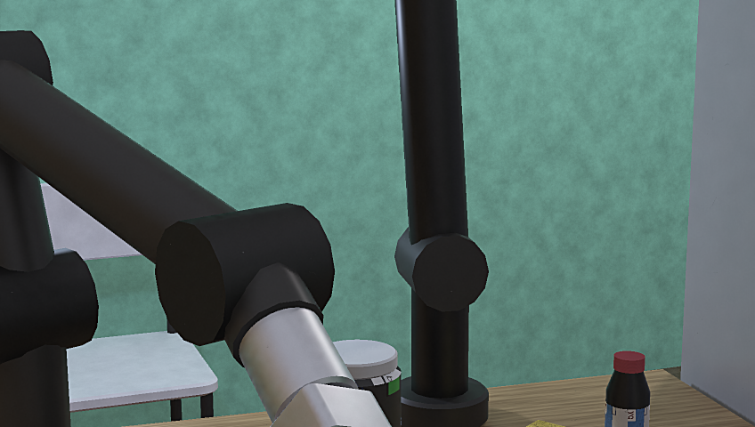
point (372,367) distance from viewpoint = 110.9 cm
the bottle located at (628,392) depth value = 116.5 cm
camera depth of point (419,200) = 126.1 cm
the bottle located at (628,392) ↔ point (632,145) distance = 281.0 cm
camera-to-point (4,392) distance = 110.4 cm
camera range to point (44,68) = 112.2 cm
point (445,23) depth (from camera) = 122.1 cm
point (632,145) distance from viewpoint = 388.6 cm
